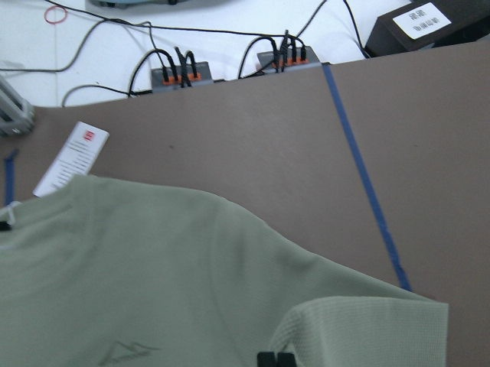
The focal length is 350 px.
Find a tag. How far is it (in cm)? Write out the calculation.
Location: (77, 156)
Edges: (55, 190), (95, 128)
Span in the image = sqrt((95 - 55)^2 + (190 - 128)^2) = 74 px
True span: about 8.6 cm
Depth = focal length * true span / span in the image = 350 * 8.6 / 74 = 40.7 cm
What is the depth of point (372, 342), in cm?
24.4
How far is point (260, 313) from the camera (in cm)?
35.3
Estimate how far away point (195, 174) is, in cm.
40.8
